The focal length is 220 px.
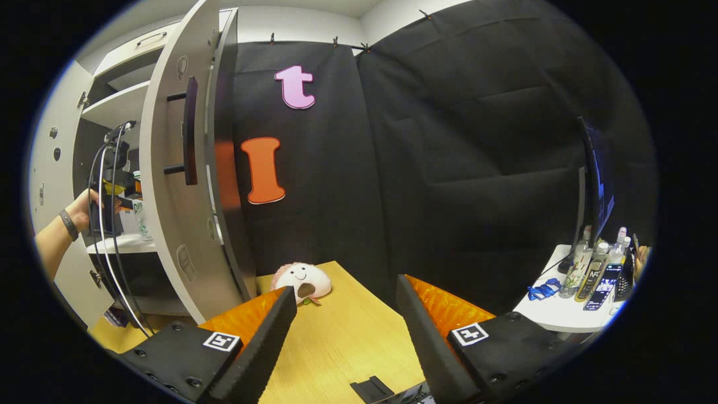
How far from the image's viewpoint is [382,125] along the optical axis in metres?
0.952

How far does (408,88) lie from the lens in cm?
81.1

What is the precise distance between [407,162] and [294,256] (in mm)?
689

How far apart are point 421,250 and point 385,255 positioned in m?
0.247

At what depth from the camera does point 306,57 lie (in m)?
0.807

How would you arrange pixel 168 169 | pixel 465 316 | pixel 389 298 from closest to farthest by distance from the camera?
pixel 465 316 → pixel 168 169 → pixel 389 298

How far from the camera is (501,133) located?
0.576 m

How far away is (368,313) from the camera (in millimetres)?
624

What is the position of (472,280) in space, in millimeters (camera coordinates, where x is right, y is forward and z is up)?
(471, 734, -367)

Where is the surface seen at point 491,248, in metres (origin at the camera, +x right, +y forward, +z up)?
(0.499, 0.670, -0.201)

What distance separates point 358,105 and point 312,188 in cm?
51.7

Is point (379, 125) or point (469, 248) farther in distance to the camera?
point (379, 125)

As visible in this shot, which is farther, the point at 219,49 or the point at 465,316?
the point at 219,49

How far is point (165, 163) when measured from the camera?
0.537 feet

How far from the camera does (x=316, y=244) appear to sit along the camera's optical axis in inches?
36.72

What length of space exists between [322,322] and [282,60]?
48.71 inches

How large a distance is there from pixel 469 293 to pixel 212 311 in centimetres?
90.1

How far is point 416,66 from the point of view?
0.732 metres

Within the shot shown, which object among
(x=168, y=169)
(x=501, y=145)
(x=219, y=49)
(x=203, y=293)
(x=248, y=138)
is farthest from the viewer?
(x=248, y=138)

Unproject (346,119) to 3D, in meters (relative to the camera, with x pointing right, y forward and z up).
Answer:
(-0.052, 0.925, 0.438)

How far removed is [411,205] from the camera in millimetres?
923

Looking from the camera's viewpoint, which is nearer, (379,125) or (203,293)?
(203,293)

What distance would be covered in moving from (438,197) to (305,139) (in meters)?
0.610
